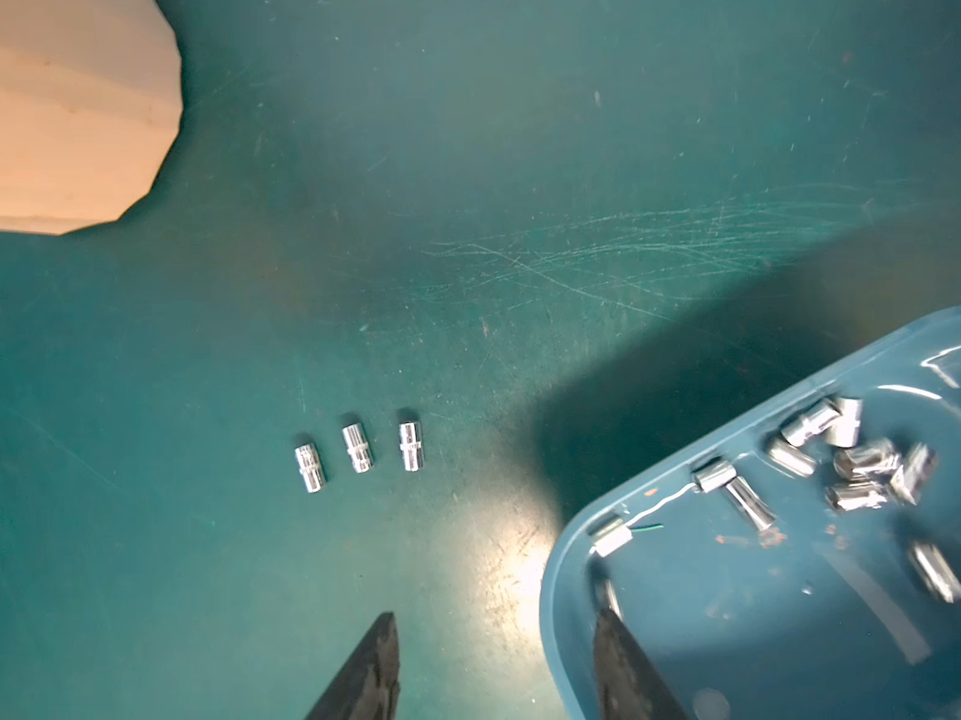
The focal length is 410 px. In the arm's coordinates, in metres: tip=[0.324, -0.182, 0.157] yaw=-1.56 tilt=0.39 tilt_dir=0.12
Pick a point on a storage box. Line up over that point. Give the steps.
Storage box: at (742, 623)
Spot straight below the gripper: (509, 441)
Offset right in the image ~ 0.127 m
Offset up in the image ~ -0.088 m
Image right, in the arm's axes = (cos(yaw), sin(yaw)) = (cos(-1.56), sin(-1.56)) = (0.011, -1.000)
Image up, in the arm's axes = (-sin(yaw), cos(yaw)) = (1.000, 0.011)
Move = offset right * image right + offset up * image up = 0.127 * (0.011, -1.000) + (-0.088) * (1.000, 0.011) = (-0.087, -0.128) m
Target = tip + move = (0.324, -0.182) + (-0.087, -0.128) = (0.237, -0.310) m
Length of the move = sqrt((-0.087)**2 + (-0.128)**2) = 0.155 m
Lined up before moving (within 0.02 m)? 0.155 >= 0.02, so no
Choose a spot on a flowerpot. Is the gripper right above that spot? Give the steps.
Flowerpot: at (37, 107)
Spot straight below the gripper: (509, 441)
Offset right in the image ~ -0.191 m
Offset up in the image ~ 0.145 m
Image right, in the arm's axes = (cos(yaw), sin(yaw)) = (cos(-1.56), sin(-1.56)) = (0.011, -1.000)
Image up, in the arm's axes = (-sin(yaw), cos(yaw)) = (1.000, 0.011)
Move = offset right * image right + offset up * image up = -0.191 * (0.011, -1.000) + 0.145 * (1.000, 0.011) = (0.143, 0.193) m
Target = tip + move = (0.324, -0.182) + (0.143, 0.193) = (0.467, 0.011) m
Length of the move = sqrt(0.143**2 + 0.193**2) = 0.240 m
Lined up (within 0.02 m)? 0.240 >= 0.02, so no
